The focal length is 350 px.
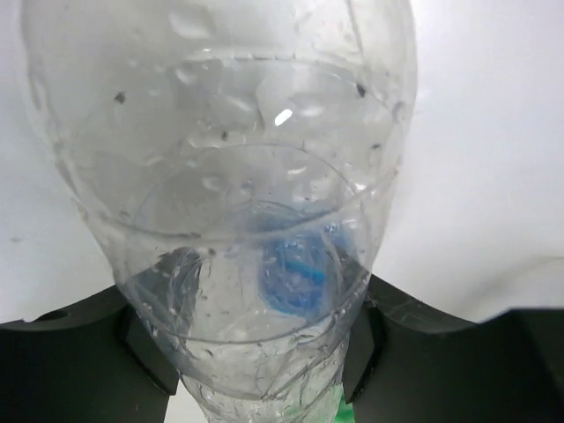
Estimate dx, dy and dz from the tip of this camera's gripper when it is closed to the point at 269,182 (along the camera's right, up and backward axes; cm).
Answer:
(0.1, 3.8, -8.2)

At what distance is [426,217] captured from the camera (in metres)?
0.283

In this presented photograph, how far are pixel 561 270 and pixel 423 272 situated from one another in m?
0.123

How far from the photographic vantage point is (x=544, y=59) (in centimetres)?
22.7

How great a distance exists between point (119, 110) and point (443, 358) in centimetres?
21.7

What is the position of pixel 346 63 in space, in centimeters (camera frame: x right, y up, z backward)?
(4.3, 9.1, -20.6)

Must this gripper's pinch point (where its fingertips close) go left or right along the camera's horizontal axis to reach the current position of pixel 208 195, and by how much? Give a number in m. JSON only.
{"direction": "left", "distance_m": 0.040}

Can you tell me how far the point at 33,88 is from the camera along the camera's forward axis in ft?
0.624

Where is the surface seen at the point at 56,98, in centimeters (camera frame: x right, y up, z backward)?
(-12.6, 6.7, -19.7)

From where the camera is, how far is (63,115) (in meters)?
0.203

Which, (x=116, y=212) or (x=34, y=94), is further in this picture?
(x=116, y=212)

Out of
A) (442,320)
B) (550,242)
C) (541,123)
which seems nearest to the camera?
(442,320)

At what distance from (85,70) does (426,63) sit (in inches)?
8.01

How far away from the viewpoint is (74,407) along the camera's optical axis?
0.216 feet

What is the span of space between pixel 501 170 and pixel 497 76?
0.078 meters

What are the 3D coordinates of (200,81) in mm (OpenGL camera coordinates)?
(-44, 78, -202)

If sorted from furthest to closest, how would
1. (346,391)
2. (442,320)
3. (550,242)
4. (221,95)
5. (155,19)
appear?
1. (550,242)
2. (221,95)
3. (155,19)
4. (346,391)
5. (442,320)

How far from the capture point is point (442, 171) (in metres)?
0.262

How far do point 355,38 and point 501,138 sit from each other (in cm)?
14.2

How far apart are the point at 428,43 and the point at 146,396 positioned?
0.231m

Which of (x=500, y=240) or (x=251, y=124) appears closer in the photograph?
(x=251, y=124)

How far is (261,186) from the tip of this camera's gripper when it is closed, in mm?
90

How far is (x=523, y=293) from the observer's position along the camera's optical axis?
296mm

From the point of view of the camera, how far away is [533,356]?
33mm

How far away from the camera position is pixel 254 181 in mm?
230

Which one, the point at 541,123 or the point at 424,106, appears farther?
the point at 541,123

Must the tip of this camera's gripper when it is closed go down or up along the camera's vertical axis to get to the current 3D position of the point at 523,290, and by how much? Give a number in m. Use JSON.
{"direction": "down", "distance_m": 0.049}
